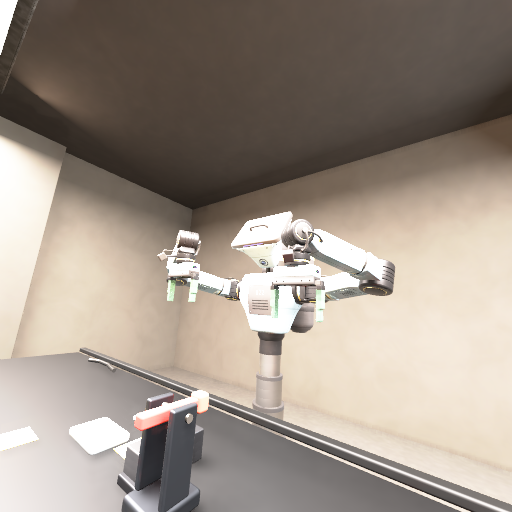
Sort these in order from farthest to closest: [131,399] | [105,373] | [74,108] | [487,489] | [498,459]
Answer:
[74,108] > [498,459] > [487,489] > [105,373] > [131,399]

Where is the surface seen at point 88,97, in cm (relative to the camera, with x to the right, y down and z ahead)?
(-173.9, -164.5, 245.8)

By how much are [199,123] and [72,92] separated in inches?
49.80

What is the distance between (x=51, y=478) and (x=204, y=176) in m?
3.784

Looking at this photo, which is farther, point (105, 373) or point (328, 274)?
point (328, 274)

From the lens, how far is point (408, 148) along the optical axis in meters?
2.864

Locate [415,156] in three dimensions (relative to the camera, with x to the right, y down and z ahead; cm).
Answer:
(188.6, -117.7, 280.0)

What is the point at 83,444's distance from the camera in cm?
62.0

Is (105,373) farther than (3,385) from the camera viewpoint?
Yes

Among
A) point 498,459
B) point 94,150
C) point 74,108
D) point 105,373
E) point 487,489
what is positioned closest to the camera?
point 105,373

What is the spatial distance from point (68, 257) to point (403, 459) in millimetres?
4438

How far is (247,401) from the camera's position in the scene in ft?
9.919

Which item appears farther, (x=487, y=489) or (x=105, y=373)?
(x=487, y=489)

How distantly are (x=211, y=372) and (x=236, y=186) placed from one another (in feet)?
10.393

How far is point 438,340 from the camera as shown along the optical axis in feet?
7.655

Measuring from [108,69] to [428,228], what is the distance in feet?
11.573

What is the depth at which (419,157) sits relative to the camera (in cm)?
277.2

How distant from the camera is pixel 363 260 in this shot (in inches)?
25.17

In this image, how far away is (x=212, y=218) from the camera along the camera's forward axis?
4.747 metres

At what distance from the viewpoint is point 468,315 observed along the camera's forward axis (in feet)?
7.361

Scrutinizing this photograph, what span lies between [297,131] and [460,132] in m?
1.762

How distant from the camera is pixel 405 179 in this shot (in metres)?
2.812

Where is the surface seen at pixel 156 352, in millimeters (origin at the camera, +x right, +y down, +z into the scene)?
(-1794, 1740, 4269)
